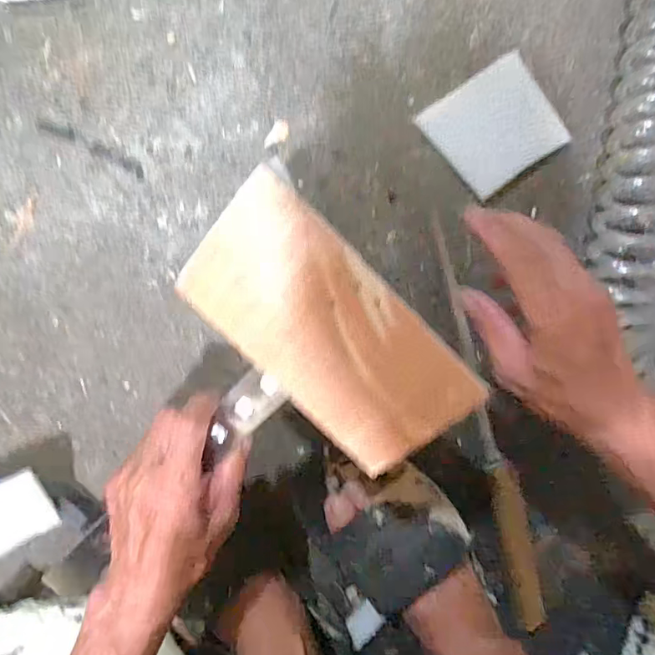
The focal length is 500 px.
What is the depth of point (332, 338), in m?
0.302
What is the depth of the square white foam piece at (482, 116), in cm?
47.1
